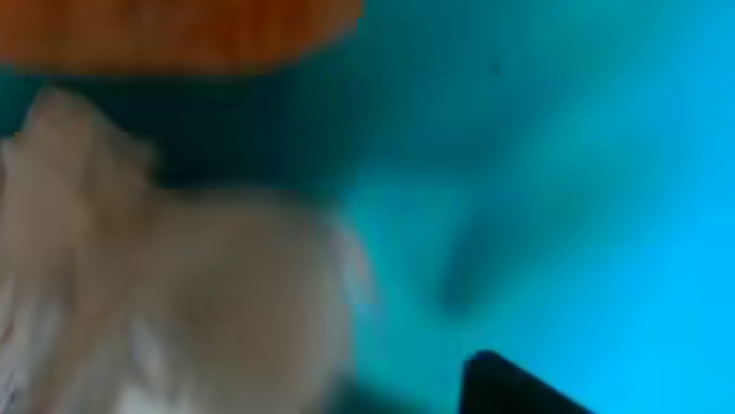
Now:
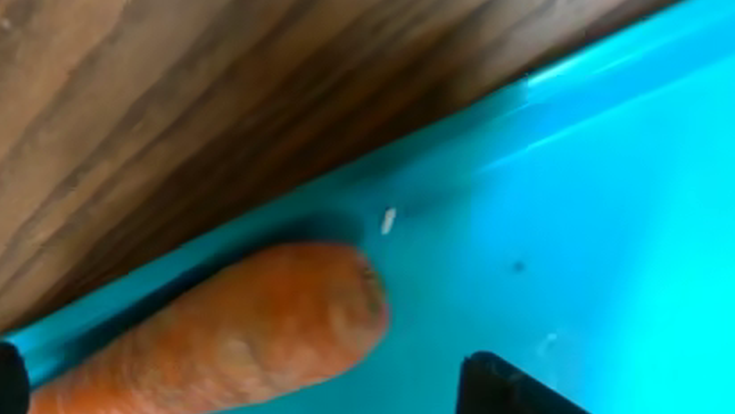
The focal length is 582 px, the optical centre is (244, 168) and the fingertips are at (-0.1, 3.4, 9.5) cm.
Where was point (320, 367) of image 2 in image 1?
[239, 29]
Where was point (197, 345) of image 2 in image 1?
out of view
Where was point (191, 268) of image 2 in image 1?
out of view
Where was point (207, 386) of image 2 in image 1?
out of view
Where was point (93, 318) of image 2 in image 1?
out of view
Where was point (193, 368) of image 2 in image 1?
out of view
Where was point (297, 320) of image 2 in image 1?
out of view
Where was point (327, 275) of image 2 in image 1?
out of view
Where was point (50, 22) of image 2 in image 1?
out of view
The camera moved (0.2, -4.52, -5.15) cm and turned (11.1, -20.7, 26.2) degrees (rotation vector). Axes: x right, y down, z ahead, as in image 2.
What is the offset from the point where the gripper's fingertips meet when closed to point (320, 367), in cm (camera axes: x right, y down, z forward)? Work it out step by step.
Match in image 1: (239, 29)
Lens distortion: small
Without the rotation = (239, 29) rotated by (-11.1, 20.7, -26.2) degrees = (410, 106)
Disparity in y = 106 - 367 = -261 px
Pixels from centre = 106 - 168 = -62 px
Depth = (focal length * move down - pixels from centre * move ahead) / disparity = (582 * (-4.52) - (-62) * (-5.15)) / (-261) = (-2630.64 - 319.3) / (-261) = -2949.94 / (-261) = 11.3 cm
Right of the camera = (x - centre x) * depth / focal length = (320 - 244) * 11.3 / 582 = 1.5 cm
Down from the camera = (y - centre y) * depth / focal length = (367 - 168) * 11.3 / 582 = 3.9 cm
Offset = (right, down, depth) - fingertips = (1.5, 3.9, 11.3) - (-0.1, 3.4, 9.5) = (1.6, 0.5, 1.8) cm
Would closing now pinch that exact spot? maybe
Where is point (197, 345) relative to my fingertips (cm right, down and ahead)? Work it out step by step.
Match in image 1: out of view, so can't triangulate
Depth by eye ~ 11.8 cm
Right of the camera = (x - centre x) * depth / focal length = (197 - 244) * 11.8 / 582 = -1.0 cm
Down from the camera = (y - centre y) * depth / focal length = (345 - 168) * 11.8 / 582 = 3.6 cm
Offset = (right, down, depth) - fingertips = (-1.0, 3.6, 11.8) - (-0.1, 3.4, 9.5) = (-0.9, 0.2, 2.3) cm
Would closing now pinch that exact spot? no
